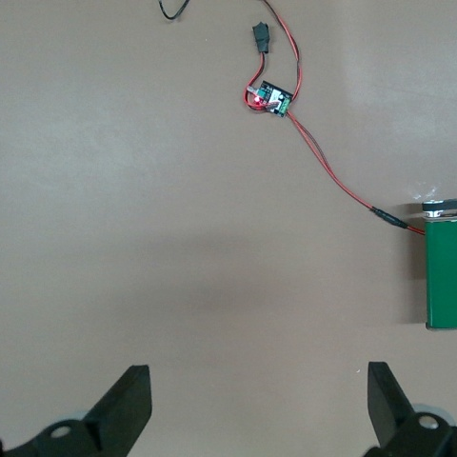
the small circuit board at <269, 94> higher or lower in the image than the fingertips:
Higher
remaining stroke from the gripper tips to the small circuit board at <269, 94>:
38.4cm
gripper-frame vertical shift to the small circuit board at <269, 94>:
Up 22.7cm
